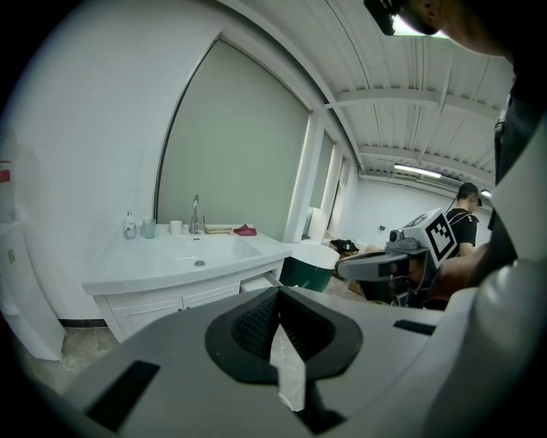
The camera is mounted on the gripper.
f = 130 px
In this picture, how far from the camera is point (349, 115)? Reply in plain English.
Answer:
It's about 1.82 m away.
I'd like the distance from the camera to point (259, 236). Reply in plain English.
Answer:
I'd estimate 1.05 m.
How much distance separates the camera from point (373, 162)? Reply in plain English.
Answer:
Roughly 3.25 m.
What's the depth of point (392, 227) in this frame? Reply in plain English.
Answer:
Around 3.35 m.
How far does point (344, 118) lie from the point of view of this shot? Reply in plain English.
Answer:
Point (344, 118) sits about 1.73 m away.
